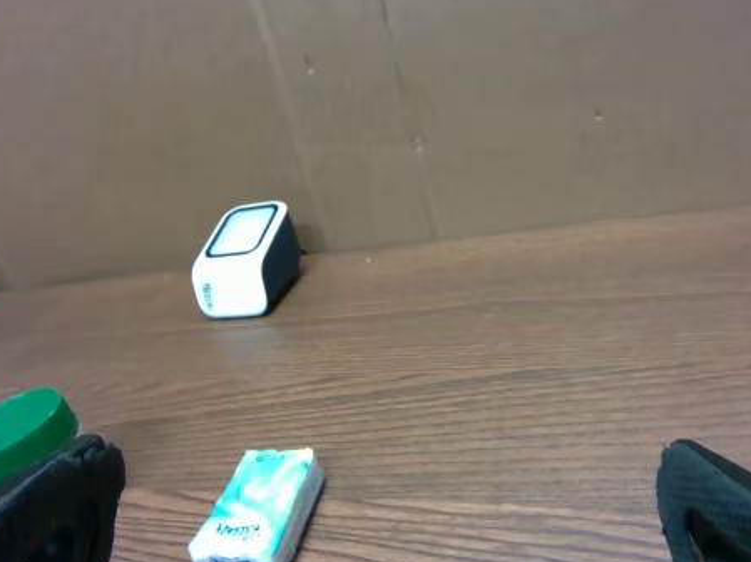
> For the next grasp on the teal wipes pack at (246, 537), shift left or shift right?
From what I can see, left.
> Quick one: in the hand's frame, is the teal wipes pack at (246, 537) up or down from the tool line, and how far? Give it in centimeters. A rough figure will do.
Go 18 centimeters down.
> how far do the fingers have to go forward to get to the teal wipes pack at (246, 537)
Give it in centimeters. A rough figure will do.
Around 13 centimeters to go.
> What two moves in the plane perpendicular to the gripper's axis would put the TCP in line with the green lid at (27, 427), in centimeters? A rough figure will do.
It's 23 centimeters to the left and 16 centimeters down in the gripper's frame.
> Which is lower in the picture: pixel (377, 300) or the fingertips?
In the picture, the fingertips appear lower than pixel (377, 300).
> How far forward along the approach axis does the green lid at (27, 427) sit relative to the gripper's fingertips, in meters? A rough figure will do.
Roughly 0.19 meters.
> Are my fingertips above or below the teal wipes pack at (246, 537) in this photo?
In the photo, the fingertips are above the teal wipes pack at (246, 537).
